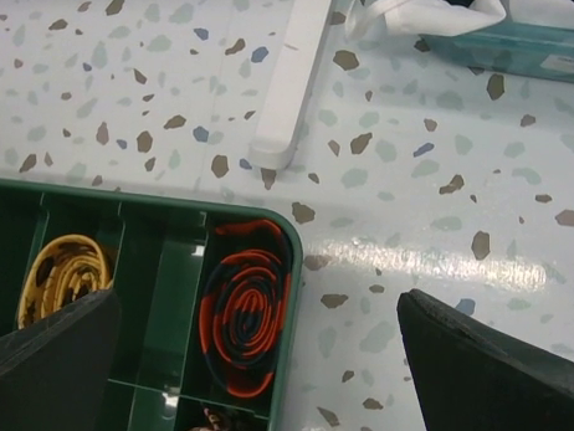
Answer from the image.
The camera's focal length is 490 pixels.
Q: Relative to the camera, is the green compartment tray at x=282, y=311 farther off than the spot at pixel x=523, y=92?
A: Nope.
Q: What's the z-distance of the teal bin at x=549, y=52 from the camera?
A: 29.5 cm.
Q: Report the point-to-point distance between the teal bin at x=549, y=52 and the green compartment tray at x=282, y=311.
A: 21.8 cm.
Q: closer one? the spot at pixel x=447, y=394 / the spot at pixel x=175, y=31
A: The spot at pixel x=447, y=394.
Q: What is the direct line distance between the spot at pixel x=175, y=31 and the spot at pixel x=523, y=92?
A: 28.5 cm.
Q: Which of the spot at pixel x=219, y=417 and the spot at pixel x=355, y=168 is the camera farther from?
A: The spot at pixel x=355, y=168.
